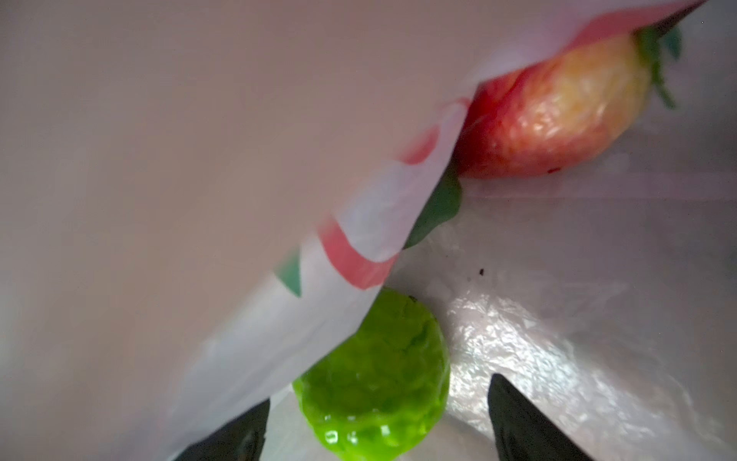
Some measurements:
What's the distance between the gripper's fingertips and the strawberry at x=549, y=114? A rough figure will do. Tell me briefly.
Around 11 centimeters, I'd say.
pointing line of jaws within 3 centimeters of the green fruit at x=372, y=394
Reply YES or NO.
YES.
From the tips of the fingers, how far forward along the approach axis is the green fruit at x=372, y=394? A rough figure will do. Tell me briefly.
1 centimeter from the fingertips.
